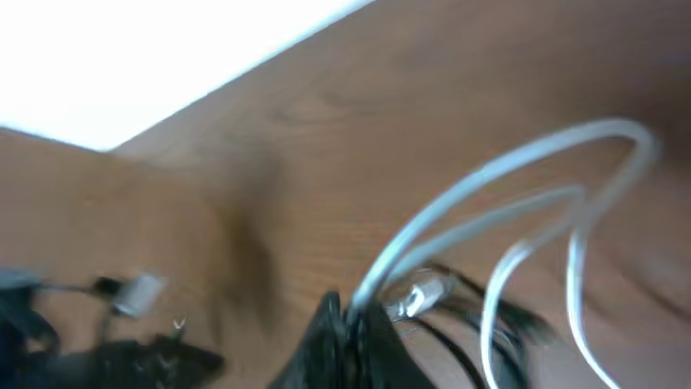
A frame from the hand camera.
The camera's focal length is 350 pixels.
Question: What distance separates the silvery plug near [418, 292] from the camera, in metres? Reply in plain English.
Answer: In this image, the depth of the silvery plug near [418, 292] is roughly 0.285m.

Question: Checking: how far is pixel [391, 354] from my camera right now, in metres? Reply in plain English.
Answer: The estimated depth of pixel [391, 354] from the camera is 0.061m.

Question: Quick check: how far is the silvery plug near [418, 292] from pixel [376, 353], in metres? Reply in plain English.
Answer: The silvery plug near [418, 292] and pixel [376, 353] are 0.236m apart.

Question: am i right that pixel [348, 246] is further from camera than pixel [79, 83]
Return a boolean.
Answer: False

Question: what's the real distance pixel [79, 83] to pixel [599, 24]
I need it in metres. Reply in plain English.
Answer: The actual distance between pixel [79, 83] and pixel [599, 24] is close to 0.789m.

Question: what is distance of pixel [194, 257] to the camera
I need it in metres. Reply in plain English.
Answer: From where the picture was taken, pixel [194, 257] is about 0.524m away.

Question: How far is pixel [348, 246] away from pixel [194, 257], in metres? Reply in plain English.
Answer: Pixel [194, 257] lies at a distance from pixel [348, 246] of about 0.293m.

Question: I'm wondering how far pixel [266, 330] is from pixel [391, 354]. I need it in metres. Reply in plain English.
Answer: Between pixel [391, 354] and pixel [266, 330], the distance is 0.362m.

